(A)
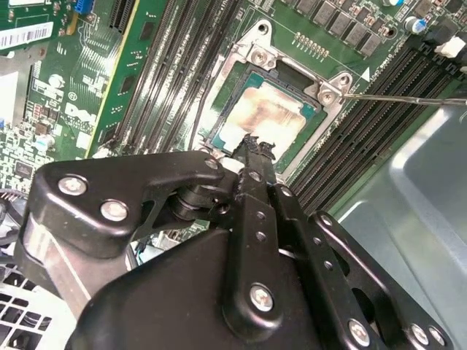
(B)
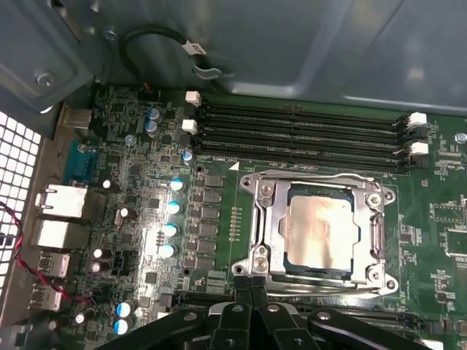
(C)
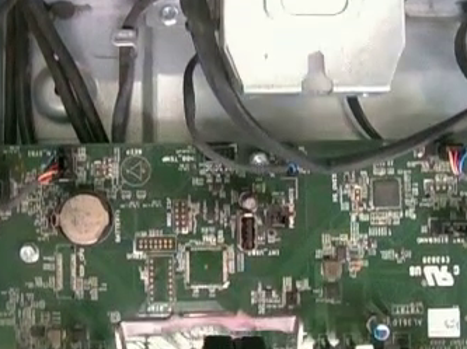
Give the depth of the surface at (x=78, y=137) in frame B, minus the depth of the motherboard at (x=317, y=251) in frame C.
-44 mm
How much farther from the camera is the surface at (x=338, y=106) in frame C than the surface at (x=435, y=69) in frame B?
81 mm
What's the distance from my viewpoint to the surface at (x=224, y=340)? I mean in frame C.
approx. 158 mm
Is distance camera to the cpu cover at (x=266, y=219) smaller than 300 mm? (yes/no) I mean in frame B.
yes
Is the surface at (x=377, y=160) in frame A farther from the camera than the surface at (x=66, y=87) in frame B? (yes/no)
yes
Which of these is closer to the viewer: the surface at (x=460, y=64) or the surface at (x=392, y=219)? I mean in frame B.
the surface at (x=460, y=64)
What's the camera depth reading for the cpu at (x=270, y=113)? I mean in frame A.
approx. 171 mm
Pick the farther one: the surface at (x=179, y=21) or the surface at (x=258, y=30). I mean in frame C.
the surface at (x=179, y=21)
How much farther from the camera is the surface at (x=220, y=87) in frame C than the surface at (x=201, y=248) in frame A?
85 mm
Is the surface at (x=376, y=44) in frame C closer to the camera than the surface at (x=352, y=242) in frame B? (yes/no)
yes
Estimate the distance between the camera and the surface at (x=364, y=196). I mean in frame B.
approx. 184 mm
